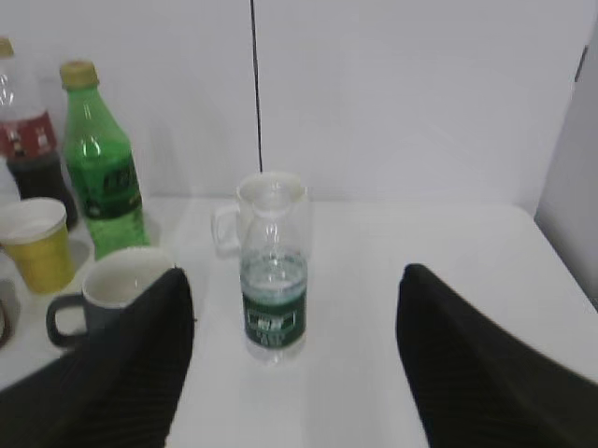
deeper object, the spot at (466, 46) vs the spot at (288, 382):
The spot at (466, 46).
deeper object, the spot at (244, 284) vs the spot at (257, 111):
The spot at (257, 111).
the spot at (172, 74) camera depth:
58.2 cm.
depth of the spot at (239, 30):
54.7 cm.
